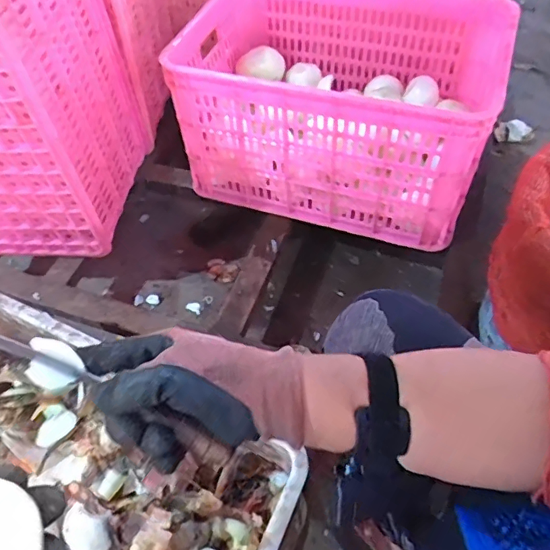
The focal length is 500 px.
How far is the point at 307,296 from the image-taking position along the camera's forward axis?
40.18 inches

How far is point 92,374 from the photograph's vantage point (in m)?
0.354

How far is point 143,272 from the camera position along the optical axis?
1.050m

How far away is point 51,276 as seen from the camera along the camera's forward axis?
0.898 metres

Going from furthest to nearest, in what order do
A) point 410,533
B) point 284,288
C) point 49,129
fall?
point 284,288, point 49,129, point 410,533

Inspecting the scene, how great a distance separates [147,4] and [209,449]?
895mm

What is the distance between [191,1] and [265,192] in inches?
19.04

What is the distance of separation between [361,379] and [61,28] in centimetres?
65.6

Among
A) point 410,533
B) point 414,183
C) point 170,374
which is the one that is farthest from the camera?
point 414,183

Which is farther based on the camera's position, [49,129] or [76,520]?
[49,129]

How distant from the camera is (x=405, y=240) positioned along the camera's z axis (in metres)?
0.932

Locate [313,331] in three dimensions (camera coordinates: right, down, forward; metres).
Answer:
(0.074, 0.108, 0.964)

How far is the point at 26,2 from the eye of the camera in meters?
0.610

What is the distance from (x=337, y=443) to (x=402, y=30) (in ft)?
2.903

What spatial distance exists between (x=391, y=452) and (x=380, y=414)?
1.10 inches

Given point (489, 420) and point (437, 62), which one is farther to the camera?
point (437, 62)

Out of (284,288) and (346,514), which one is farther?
(284,288)

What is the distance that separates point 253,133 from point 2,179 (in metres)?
0.400

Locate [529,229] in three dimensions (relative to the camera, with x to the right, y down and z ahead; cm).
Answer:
(30.1, -5.4, 60.1)

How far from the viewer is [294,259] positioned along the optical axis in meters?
1.001

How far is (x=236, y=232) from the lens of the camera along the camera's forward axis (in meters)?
1.147

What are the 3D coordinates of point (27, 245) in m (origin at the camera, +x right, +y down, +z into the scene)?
(-0.446, -0.052, 0.894)

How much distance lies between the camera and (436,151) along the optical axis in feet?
2.505
